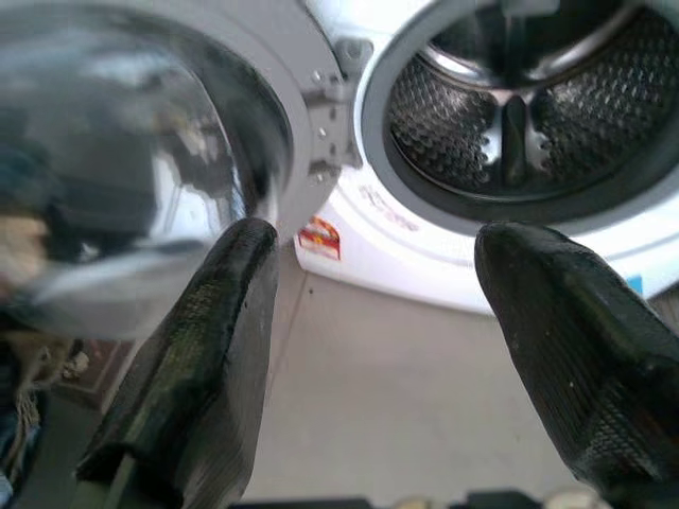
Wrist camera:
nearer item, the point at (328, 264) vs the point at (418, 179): the point at (418, 179)
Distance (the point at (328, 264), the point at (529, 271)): 678 mm
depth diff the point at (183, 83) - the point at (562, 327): 248 mm
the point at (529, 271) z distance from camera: 76 mm
